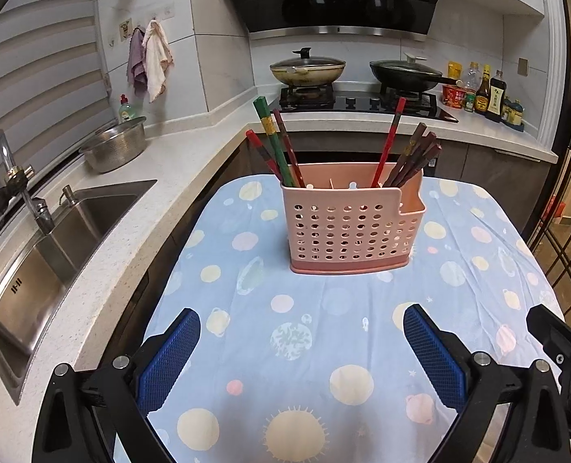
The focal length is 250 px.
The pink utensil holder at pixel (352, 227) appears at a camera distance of 0.30 metres.
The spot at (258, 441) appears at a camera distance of 0.19 metres.
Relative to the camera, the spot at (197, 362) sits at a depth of 0.27 metres.
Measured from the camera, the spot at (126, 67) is 0.67 metres away.
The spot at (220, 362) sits 0.27 metres from the camera.
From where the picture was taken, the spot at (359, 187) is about 0.33 metres away.
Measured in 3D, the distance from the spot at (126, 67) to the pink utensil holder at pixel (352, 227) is 1.02 metres.
